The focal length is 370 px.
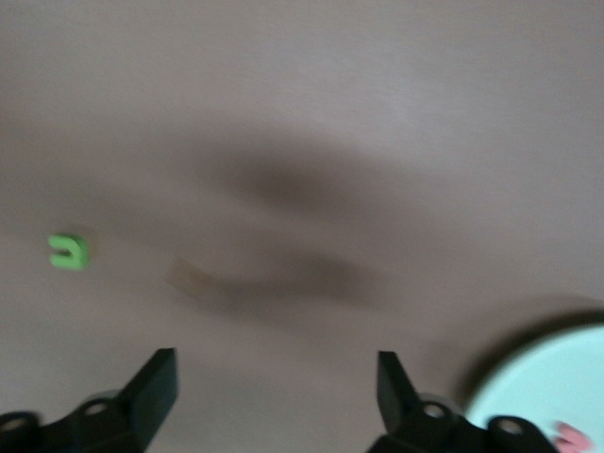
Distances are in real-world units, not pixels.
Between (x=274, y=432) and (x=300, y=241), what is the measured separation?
0.165 m

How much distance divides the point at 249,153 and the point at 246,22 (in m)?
0.079

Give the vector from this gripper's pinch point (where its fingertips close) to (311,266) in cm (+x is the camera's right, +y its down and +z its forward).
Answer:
(1.6, -3.2, 9.5)

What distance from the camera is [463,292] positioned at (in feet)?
0.828

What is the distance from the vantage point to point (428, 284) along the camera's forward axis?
25.4 centimetres

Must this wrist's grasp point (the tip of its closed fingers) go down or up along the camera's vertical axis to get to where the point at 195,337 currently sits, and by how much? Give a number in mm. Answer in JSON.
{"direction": "down", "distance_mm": 25}

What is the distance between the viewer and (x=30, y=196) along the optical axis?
0.866ft

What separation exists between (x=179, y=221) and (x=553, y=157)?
250 mm

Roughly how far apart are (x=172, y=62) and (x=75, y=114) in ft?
0.256

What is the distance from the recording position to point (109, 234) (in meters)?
0.266

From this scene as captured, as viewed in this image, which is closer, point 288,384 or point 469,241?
point 469,241

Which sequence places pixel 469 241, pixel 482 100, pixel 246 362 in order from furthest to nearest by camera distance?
pixel 246 362 > pixel 469 241 > pixel 482 100

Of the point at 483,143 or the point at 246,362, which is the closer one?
the point at 483,143

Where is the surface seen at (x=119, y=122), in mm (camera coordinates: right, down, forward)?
(-125, -71, 245)

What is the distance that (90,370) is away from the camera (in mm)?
298

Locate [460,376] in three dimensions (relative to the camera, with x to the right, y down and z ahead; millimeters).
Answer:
(115, 109, 268)

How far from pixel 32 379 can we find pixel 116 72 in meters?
0.263

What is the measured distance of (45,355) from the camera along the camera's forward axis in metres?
0.299

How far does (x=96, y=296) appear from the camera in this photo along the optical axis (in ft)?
0.919

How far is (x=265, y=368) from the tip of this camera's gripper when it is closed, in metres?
0.129

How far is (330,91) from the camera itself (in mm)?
228

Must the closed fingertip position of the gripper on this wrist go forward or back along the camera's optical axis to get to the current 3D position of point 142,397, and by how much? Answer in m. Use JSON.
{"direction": "back", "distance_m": 0.045}

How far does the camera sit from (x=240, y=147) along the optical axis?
0.242 m

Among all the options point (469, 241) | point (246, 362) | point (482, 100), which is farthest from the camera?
point (246, 362)

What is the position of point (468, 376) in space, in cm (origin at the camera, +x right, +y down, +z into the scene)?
(12.1, 10.9, 26.7)

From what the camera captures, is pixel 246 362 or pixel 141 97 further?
pixel 246 362

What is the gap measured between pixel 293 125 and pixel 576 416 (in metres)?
0.289
